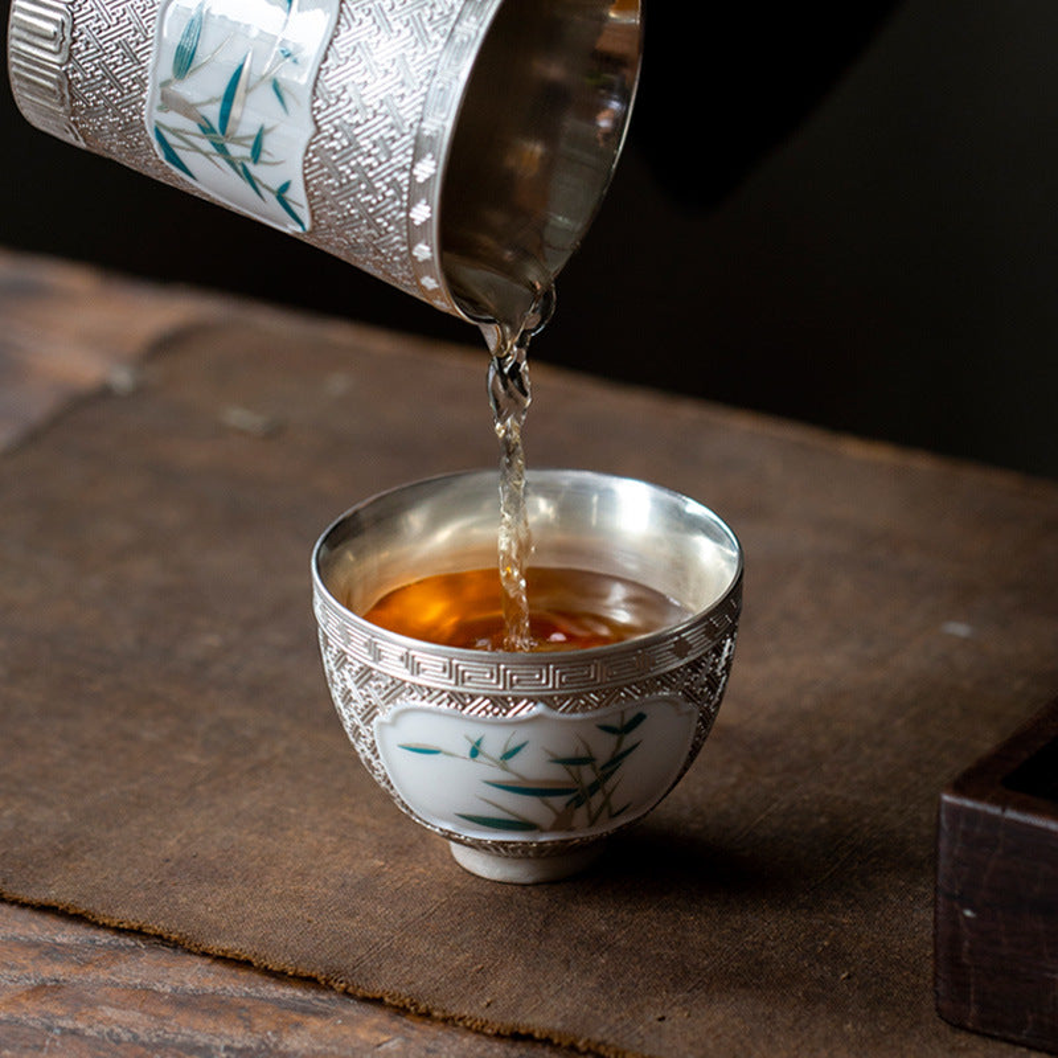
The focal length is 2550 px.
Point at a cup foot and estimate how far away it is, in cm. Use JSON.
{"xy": [524, 864], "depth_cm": 41.8}
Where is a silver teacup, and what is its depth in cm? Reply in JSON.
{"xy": [527, 708], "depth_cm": 38.7}
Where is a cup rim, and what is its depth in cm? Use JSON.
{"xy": [529, 657], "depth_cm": 38.3}
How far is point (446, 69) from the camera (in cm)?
37.4
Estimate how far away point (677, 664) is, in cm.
39.4
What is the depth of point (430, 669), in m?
0.387
